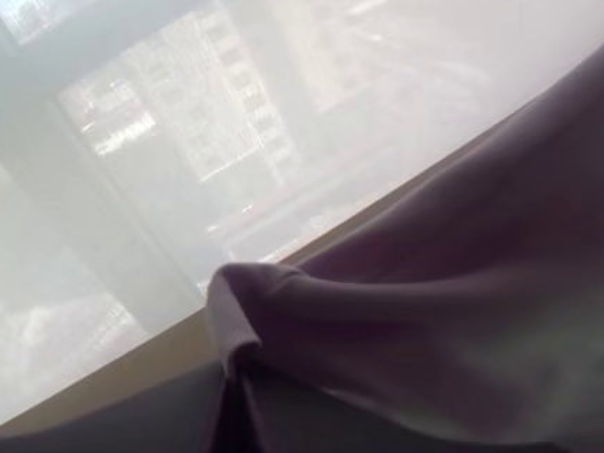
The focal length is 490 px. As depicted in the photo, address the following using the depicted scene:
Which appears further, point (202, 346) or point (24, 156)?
point (24, 156)

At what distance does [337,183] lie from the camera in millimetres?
612

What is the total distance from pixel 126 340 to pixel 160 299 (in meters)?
0.076

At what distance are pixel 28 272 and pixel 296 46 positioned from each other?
391 mm

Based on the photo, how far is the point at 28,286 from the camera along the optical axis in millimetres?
494

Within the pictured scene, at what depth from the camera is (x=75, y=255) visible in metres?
0.506

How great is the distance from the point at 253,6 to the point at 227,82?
0.283 feet

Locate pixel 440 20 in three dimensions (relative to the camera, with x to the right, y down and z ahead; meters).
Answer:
(0.179, -0.254, 0.555)

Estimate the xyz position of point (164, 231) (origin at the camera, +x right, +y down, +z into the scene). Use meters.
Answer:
(-0.156, 0.005, 0.544)

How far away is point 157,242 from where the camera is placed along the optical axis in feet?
1.789

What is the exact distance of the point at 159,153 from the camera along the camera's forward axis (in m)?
0.496

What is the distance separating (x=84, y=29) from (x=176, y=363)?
31.8 centimetres

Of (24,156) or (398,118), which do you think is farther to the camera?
(398,118)

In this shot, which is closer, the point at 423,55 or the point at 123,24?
the point at 123,24

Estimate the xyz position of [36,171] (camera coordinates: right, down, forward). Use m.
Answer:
(-0.267, -0.058, 0.441)

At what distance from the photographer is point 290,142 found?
0.557 meters

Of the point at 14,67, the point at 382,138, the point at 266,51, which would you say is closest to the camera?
the point at 14,67

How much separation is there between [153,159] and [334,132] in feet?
0.703

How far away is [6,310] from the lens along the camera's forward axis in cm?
49.5

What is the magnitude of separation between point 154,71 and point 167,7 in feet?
0.217

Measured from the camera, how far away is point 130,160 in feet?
1.591

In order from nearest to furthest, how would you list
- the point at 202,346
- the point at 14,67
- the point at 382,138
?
the point at 202,346 < the point at 14,67 < the point at 382,138

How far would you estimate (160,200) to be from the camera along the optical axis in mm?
523
